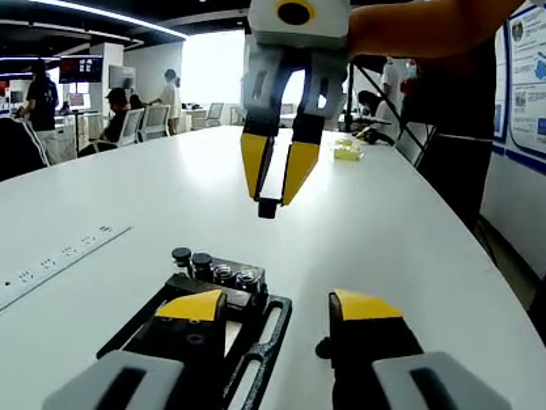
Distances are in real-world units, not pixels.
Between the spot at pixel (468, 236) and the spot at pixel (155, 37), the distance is 290.9 inches.
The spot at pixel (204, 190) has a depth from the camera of 24.1 inches.
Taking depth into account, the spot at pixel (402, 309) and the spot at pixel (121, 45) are 317.2 inches apart.
